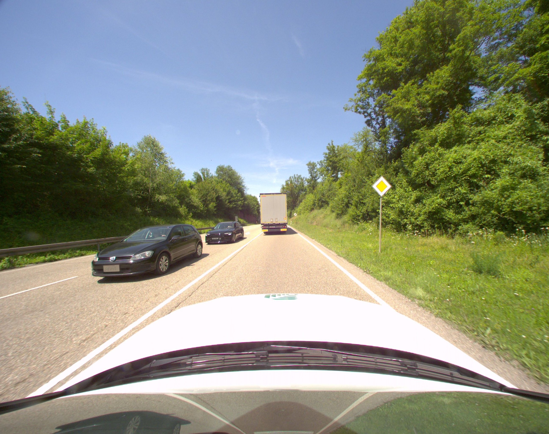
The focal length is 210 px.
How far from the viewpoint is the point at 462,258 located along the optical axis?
16.5ft

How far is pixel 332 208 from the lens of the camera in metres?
26.3

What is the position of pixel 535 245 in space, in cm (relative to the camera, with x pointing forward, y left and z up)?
(558, -698, -81)

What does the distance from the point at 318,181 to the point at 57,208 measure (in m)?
63.3

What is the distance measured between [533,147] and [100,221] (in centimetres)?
2508

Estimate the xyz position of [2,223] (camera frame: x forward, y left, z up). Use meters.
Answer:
(10.83, 14.54, -0.39)

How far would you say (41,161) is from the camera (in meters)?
12.1

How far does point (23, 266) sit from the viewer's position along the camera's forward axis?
8.61 metres

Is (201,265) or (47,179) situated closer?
(201,265)

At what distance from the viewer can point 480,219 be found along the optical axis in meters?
7.87

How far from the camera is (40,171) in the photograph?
37.1 ft

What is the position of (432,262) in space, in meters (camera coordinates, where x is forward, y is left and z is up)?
(5.89, -4.41, -1.30)

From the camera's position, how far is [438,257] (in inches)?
253

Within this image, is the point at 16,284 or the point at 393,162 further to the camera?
the point at 393,162

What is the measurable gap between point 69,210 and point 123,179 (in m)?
4.38

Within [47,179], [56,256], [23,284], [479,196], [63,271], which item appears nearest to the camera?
[23,284]

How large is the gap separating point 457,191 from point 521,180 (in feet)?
6.25

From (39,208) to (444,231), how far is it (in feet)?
73.8

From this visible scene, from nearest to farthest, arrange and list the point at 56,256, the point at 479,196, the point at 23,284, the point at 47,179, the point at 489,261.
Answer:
1. the point at 489,261
2. the point at 23,284
3. the point at 479,196
4. the point at 56,256
5. the point at 47,179

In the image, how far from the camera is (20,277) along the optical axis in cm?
641

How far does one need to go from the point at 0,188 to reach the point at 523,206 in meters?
23.2

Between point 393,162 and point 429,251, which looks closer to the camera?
point 429,251

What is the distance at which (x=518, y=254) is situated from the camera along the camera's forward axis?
562 centimetres
